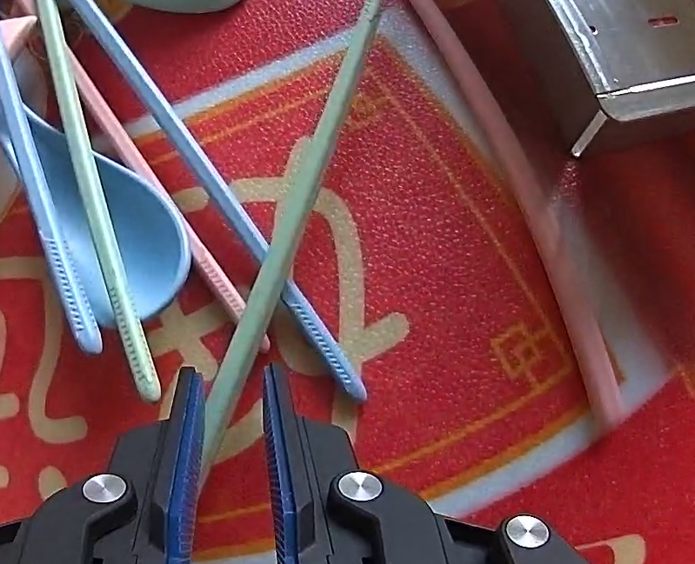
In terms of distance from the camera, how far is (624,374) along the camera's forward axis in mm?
128

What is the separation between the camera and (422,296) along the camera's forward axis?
0.14 metres

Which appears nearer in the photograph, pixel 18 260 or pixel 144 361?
pixel 144 361

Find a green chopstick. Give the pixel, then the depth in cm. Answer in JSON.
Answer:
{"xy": [317, 158], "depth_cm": 14.0}

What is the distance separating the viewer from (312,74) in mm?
149

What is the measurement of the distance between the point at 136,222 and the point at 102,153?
0.118 ft

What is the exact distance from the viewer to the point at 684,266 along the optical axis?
13.1 cm

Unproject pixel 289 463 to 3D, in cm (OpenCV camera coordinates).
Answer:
(-0.9, 3.1, 8.8)

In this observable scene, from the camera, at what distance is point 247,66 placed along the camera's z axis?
0.15 meters

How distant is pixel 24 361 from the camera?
0.459 ft

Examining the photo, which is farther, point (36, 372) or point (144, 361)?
point (36, 372)

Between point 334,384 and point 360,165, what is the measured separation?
58mm

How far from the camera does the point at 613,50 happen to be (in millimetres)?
143

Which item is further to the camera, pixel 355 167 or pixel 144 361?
pixel 355 167

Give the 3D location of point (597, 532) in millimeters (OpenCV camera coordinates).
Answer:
(70, 65, 121)

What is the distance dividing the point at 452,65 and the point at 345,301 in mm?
73

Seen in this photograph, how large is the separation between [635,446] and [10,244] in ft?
0.64

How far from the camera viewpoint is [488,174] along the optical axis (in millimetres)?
140
